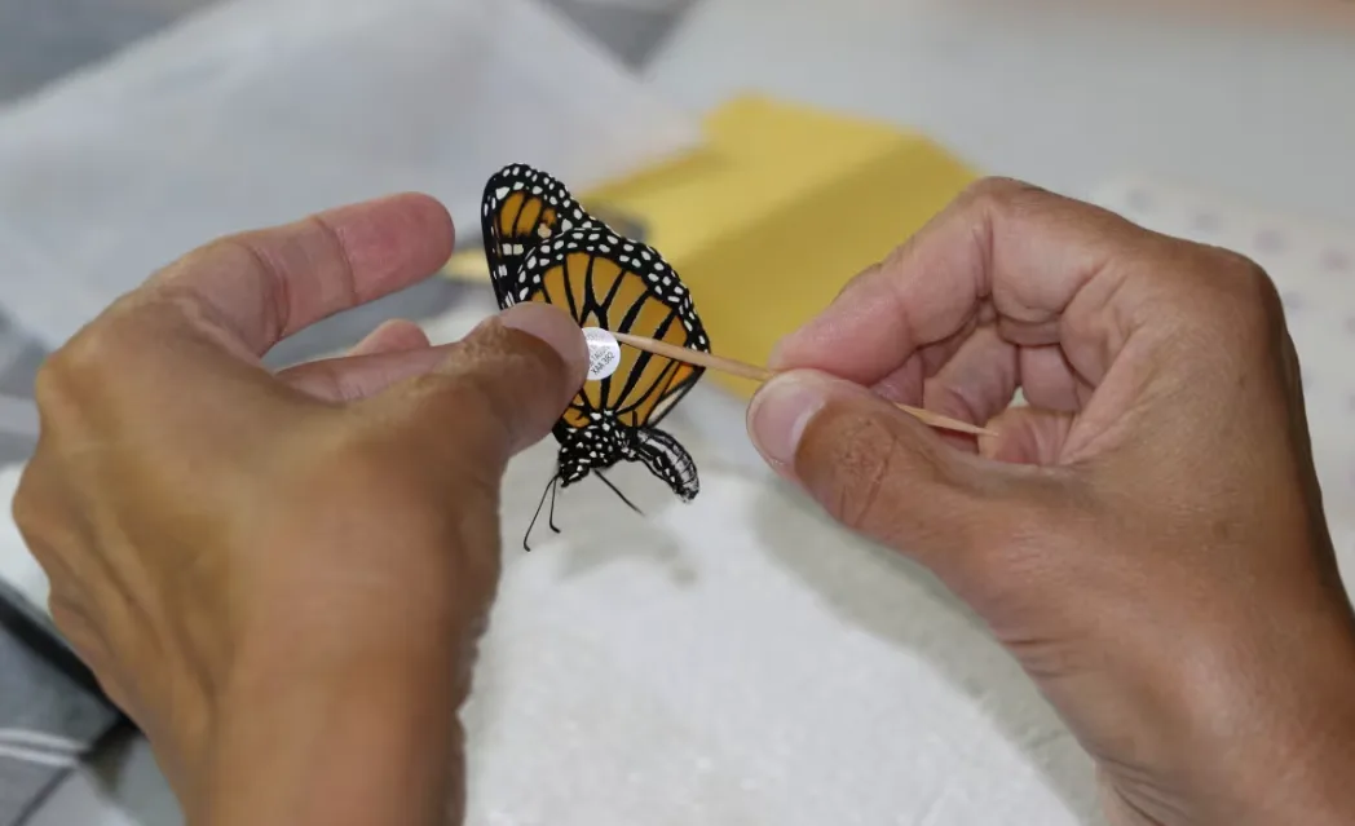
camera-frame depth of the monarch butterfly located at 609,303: 258 mm
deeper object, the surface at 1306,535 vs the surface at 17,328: The surface at 17,328
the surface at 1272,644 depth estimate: 223 mm
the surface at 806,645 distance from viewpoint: 310 mm
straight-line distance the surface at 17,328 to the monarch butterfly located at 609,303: 171 mm
